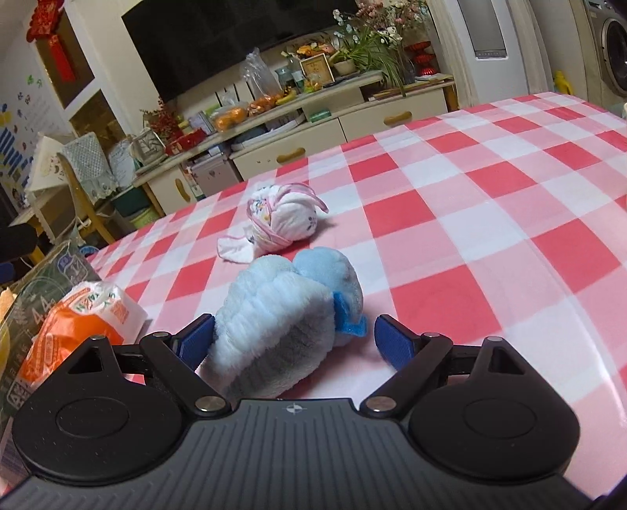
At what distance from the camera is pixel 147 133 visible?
1.293 meters

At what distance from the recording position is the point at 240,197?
399 mm

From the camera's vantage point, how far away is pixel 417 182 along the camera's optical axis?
0.255 metres

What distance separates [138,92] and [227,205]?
148.4cm

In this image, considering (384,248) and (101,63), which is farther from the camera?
(101,63)

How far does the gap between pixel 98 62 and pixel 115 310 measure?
1843 millimetres

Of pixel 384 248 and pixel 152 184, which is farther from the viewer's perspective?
pixel 152 184

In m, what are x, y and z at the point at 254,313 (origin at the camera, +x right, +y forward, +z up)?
(-0.020, 0.113, -0.024)

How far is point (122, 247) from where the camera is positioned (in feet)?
1.558

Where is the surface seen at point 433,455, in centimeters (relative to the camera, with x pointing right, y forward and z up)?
(2.4, 4.1, -3.8)

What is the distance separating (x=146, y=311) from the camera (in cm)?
26.0

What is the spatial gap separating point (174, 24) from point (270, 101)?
2.400ft

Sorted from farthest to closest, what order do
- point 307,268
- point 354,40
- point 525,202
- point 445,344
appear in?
point 354,40, point 525,202, point 307,268, point 445,344

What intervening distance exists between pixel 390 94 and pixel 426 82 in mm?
184

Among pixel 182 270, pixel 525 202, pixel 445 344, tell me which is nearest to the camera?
pixel 445 344

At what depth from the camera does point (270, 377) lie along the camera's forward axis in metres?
0.115

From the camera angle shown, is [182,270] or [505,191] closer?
[505,191]

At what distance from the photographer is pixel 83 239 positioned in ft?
4.473

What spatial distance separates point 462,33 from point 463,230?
1214mm

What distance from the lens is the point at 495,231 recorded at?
16.8 centimetres

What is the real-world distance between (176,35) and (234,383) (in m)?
1.630

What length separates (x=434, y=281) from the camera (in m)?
0.162

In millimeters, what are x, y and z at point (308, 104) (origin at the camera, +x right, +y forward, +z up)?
(20, 1148, 643)
